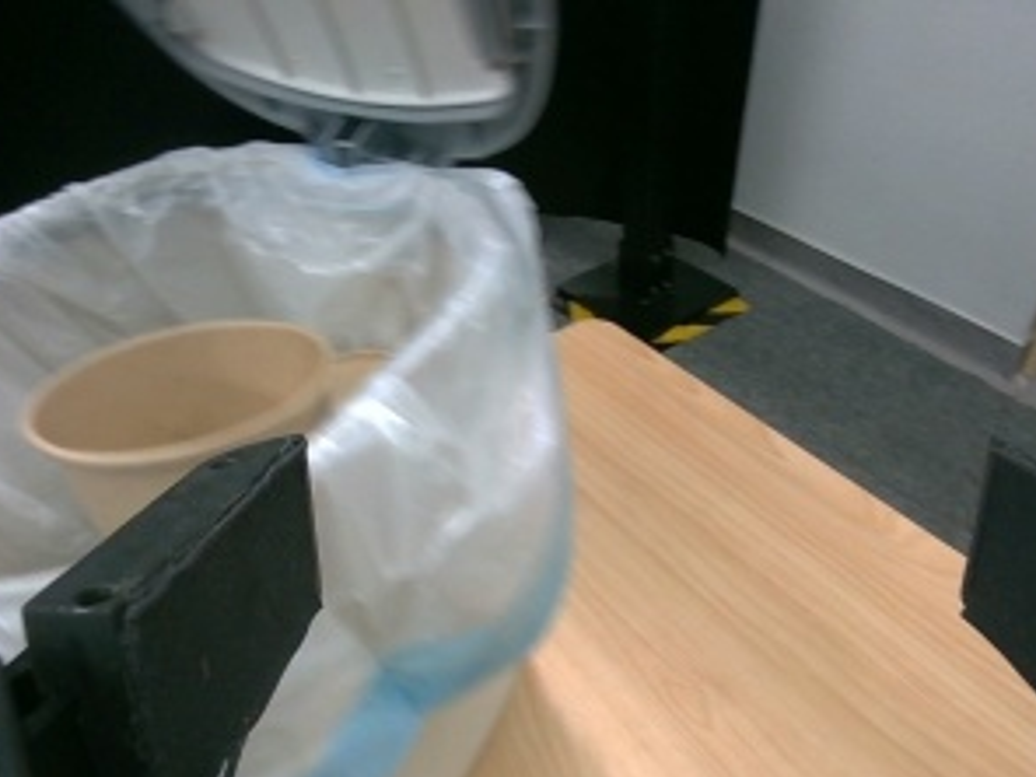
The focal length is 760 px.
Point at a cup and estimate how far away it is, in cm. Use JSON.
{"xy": [208, 386], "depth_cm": 22.5}
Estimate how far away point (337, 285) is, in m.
0.289
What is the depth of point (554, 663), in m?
0.401
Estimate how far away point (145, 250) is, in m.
0.302
